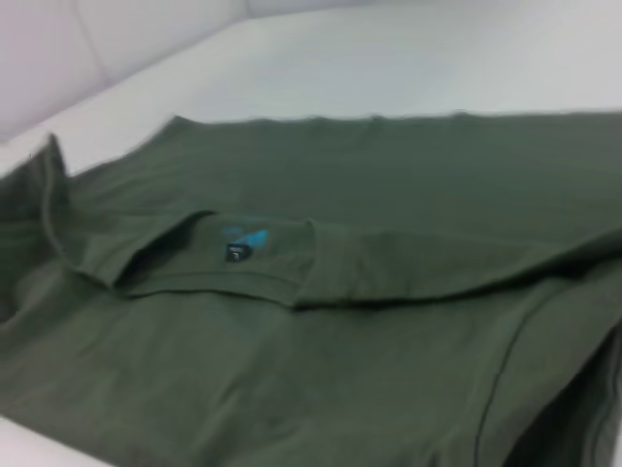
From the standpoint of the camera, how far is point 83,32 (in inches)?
37.66

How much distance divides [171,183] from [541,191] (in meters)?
0.323

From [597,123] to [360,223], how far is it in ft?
0.707

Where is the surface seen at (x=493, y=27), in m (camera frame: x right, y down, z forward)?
(0.234, -0.275, 0.787)

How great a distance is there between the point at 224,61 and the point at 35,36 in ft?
0.935

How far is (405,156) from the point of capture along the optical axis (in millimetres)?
497

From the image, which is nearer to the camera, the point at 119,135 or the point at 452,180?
the point at 452,180

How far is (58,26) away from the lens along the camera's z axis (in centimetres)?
92.4

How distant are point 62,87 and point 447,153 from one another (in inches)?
27.95

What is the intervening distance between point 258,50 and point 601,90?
2.029 ft

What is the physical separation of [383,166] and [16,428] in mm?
320

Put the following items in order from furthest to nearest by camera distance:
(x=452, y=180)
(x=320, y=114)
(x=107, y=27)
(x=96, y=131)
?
(x=107, y=27), (x=96, y=131), (x=320, y=114), (x=452, y=180)

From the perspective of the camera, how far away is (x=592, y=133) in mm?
457

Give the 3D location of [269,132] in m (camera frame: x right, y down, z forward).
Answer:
(-0.049, -0.107, 0.615)

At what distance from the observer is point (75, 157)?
72.7cm

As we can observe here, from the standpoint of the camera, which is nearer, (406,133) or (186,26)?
(406,133)

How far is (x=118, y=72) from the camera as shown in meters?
1.020

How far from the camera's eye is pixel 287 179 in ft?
1.671

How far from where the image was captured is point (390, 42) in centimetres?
84.8

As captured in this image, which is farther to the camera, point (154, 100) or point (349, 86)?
point (154, 100)

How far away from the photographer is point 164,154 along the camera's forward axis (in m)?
0.627

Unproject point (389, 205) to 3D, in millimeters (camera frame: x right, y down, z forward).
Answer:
(53, -22, 432)

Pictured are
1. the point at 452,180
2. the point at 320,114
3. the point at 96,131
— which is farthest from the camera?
the point at 96,131
